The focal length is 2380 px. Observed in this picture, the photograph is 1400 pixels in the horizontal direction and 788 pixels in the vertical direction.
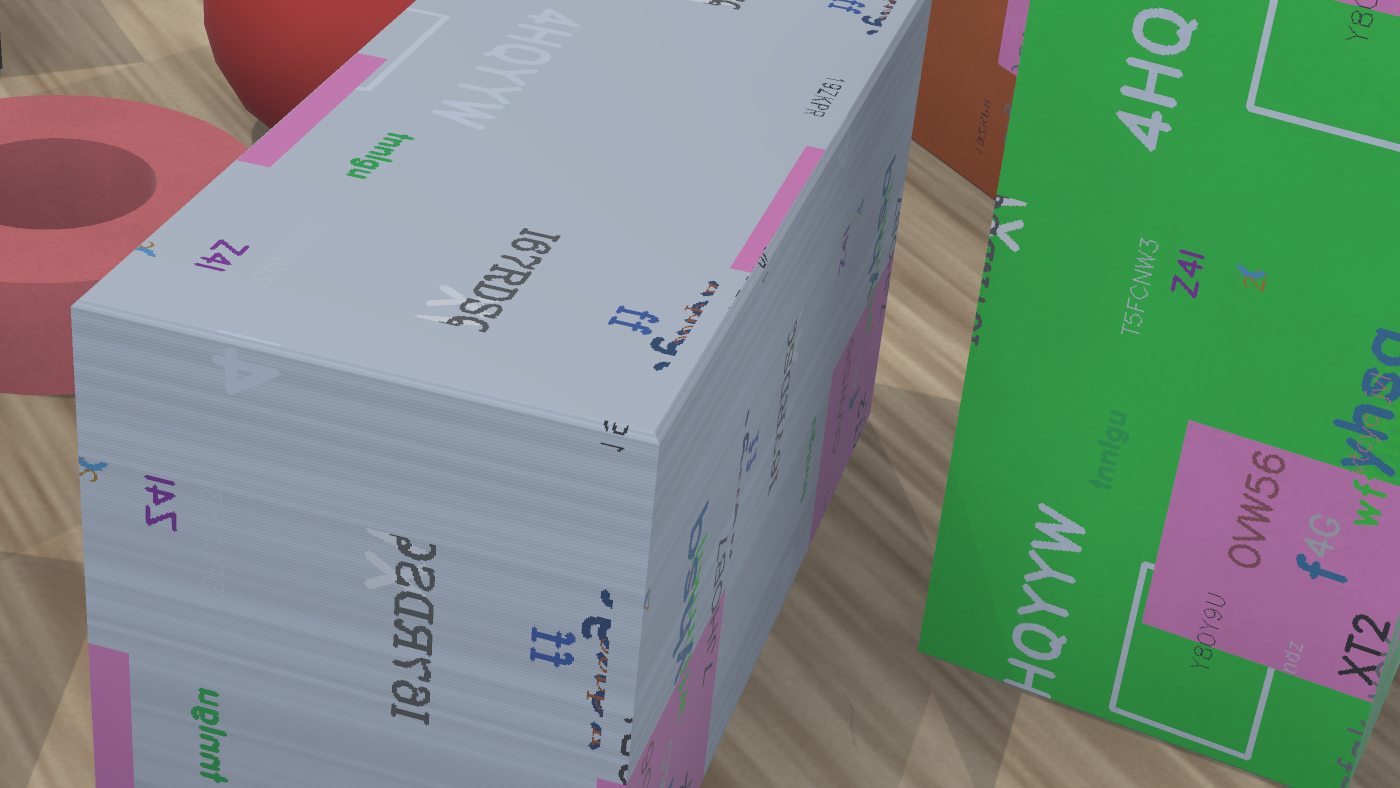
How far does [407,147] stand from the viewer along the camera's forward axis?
272 mm

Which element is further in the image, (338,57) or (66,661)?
(338,57)

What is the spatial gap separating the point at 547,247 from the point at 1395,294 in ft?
0.312

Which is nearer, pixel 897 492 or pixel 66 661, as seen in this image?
pixel 66 661

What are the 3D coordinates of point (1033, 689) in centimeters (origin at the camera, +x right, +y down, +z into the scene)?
(4.4, 3.9, 31.3)

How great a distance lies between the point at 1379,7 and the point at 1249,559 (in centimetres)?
7.2

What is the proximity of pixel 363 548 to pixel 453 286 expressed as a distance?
28 millimetres

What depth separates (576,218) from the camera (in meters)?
0.261

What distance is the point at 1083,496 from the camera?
11.69 inches

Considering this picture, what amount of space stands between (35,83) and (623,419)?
0.258 metres

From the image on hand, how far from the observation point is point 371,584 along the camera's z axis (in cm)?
24.3

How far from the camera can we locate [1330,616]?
0.946 feet

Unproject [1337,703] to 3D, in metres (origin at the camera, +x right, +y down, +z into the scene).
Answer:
(0.079, 0.038, 0.293)

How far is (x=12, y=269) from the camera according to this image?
34.8 cm

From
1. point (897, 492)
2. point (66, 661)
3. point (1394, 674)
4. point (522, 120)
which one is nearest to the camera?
point (522, 120)

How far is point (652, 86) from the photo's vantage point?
293 mm

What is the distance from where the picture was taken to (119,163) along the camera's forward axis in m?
0.386

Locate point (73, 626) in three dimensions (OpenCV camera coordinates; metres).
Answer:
(-0.081, 0.030, 0.308)

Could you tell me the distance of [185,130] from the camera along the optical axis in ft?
1.288

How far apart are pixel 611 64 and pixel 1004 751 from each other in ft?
0.329

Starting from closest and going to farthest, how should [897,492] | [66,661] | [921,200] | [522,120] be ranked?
[522,120] < [66,661] < [897,492] < [921,200]

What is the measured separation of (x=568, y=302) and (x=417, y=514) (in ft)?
0.089

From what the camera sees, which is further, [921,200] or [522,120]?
[921,200]
